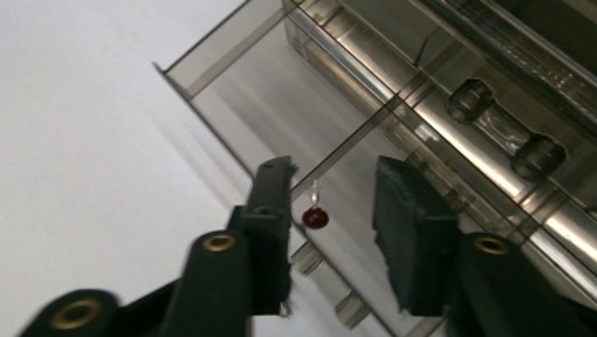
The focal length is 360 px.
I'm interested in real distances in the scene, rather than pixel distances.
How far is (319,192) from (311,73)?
2.79 inches

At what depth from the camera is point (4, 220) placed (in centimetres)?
20.5

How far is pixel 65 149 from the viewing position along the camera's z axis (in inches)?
8.37

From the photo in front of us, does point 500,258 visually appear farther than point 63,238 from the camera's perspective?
No

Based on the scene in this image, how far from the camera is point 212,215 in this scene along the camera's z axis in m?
0.195

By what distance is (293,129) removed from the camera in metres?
0.202

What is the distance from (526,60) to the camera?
0.091 metres

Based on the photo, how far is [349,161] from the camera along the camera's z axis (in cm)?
19.4

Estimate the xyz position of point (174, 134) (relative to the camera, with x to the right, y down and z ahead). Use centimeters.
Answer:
(-7.2, -2.0, 20.8)

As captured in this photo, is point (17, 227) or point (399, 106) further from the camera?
point (17, 227)

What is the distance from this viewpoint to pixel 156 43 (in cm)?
22.4

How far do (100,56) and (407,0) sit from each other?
0.200 metres

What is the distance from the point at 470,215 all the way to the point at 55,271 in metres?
0.219

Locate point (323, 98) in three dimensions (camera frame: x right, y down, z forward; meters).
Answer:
(0.014, -0.040, 0.205)

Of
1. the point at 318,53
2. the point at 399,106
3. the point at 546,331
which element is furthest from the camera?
the point at 318,53

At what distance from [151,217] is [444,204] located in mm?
166

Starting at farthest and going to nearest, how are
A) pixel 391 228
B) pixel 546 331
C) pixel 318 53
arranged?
pixel 318 53
pixel 391 228
pixel 546 331

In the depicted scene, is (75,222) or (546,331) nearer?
(546,331)

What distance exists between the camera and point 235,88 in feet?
0.694

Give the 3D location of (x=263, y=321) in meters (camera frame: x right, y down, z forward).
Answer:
(-0.017, 0.076, 0.180)

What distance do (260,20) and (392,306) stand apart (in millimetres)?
150

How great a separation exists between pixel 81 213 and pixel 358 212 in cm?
15.4

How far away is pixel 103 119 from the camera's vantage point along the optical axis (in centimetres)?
21.5
